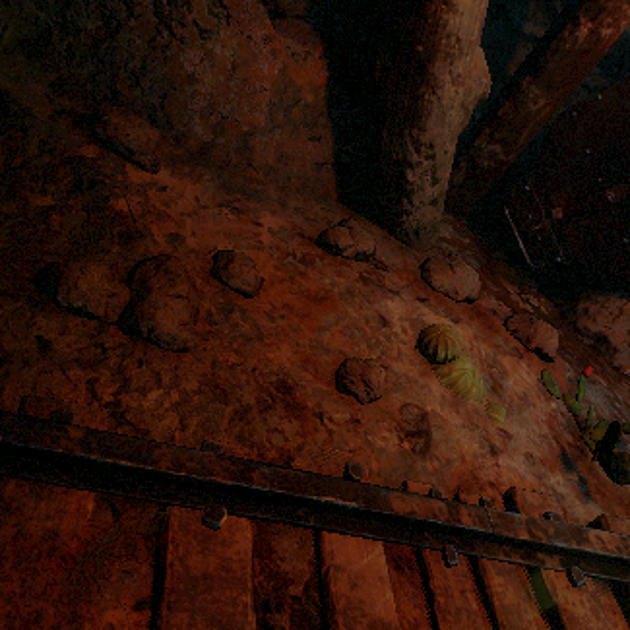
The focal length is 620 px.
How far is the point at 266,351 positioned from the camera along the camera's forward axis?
2139 mm

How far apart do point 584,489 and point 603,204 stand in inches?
62.2

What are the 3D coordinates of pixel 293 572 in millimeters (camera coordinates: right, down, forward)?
(-61, 685, 1599)

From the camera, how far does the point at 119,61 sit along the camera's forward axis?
8.63 ft

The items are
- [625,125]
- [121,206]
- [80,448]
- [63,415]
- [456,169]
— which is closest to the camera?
[80,448]

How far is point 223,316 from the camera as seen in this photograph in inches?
85.4

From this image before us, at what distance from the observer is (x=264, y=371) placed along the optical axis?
81.4 inches

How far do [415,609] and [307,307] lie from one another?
3.70 feet

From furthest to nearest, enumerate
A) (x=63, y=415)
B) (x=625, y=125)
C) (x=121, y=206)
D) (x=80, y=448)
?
(x=625, y=125) → (x=121, y=206) → (x=63, y=415) → (x=80, y=448)

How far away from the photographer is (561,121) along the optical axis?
11.3 ft

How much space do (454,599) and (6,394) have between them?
134 cm

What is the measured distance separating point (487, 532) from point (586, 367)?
55.0 inches

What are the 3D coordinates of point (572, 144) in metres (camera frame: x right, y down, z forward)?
(1.31, -0.87, 3.44)

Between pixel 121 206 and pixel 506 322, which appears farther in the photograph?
pixel 506 322

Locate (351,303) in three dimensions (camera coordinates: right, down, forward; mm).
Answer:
(134, -38, 2498)

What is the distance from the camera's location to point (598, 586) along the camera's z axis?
215 cm

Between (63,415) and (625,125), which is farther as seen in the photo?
(625,125)

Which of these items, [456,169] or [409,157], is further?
[456,169]

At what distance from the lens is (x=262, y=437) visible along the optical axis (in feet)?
6.01

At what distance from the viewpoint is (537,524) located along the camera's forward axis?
196cm

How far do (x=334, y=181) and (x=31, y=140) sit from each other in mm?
1444

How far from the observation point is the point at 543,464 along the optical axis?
98.0 inches

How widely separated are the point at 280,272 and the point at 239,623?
1.34m
